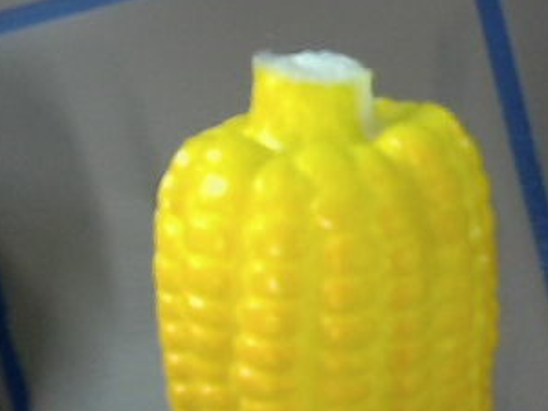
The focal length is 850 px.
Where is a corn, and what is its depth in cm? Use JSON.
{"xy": [328, 305], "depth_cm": 9.4}
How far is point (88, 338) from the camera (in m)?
0.379
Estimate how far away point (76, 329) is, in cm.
37.9
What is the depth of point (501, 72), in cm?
35.3
